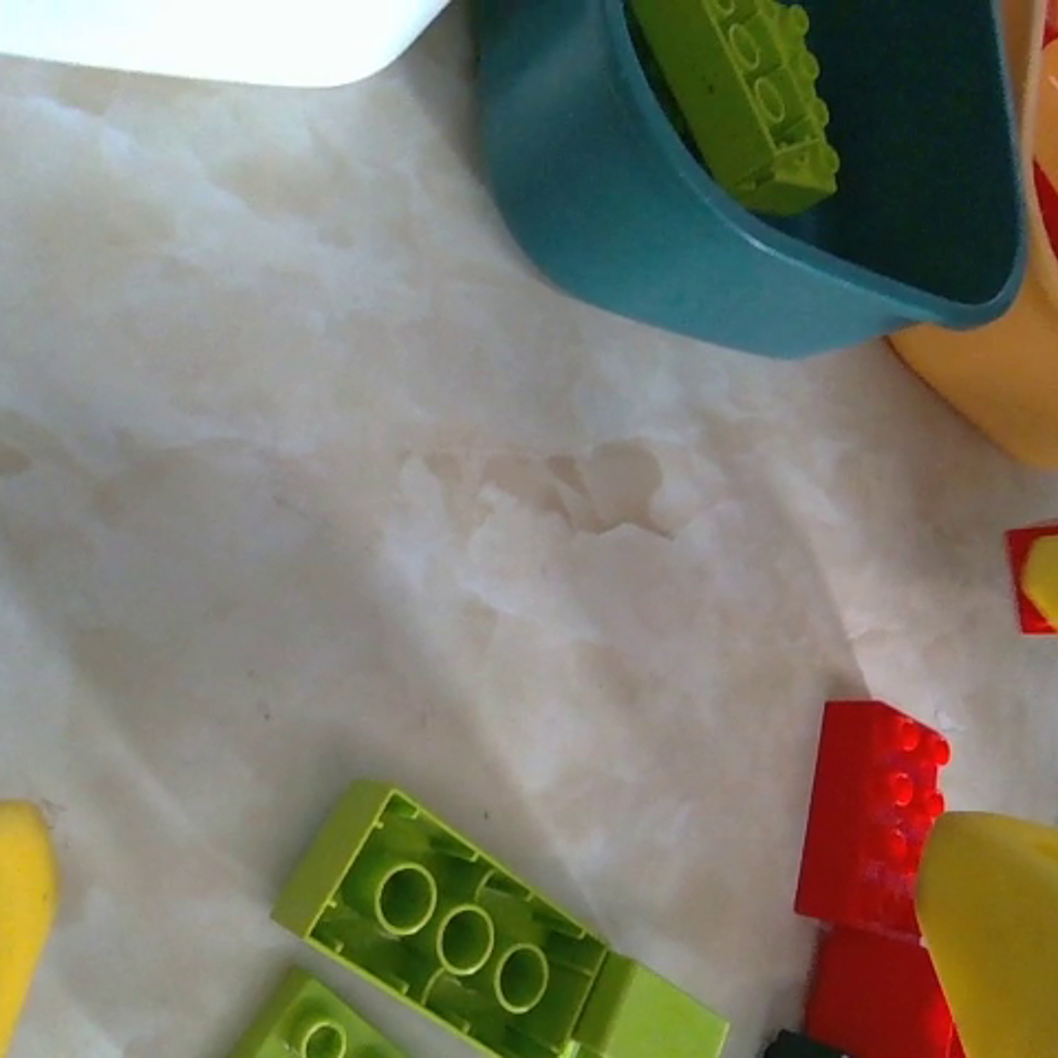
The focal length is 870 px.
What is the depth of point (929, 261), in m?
0.27
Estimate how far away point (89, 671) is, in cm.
16.3
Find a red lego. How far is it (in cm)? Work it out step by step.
Location: (878, 803)
Edges: (858, 926), (892, 708)
Size in pixels = √((892 − 858)² + (926 − 708)²) = 221 px
Actual size ≈ 6.1 cm
Distance = focal length × actual size ÷ size in pixels = 870 × 6.1 ÷ 221 = 24.0 cm
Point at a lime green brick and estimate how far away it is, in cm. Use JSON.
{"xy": [741, 71], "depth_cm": 23.5}
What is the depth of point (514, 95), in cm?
20.5
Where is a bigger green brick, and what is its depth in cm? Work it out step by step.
Location: (393, 893)
Edges: (314, 842), (583, 1008)
Size in pixels = √((583 − 314)² + (1008 − 842)²) = 316 px
Actual size ≈ 6.5 cm
Distance = focal length × actual size ÷ size in pixels = 870 × 6.5 ÷ 316 = 17.9 cm
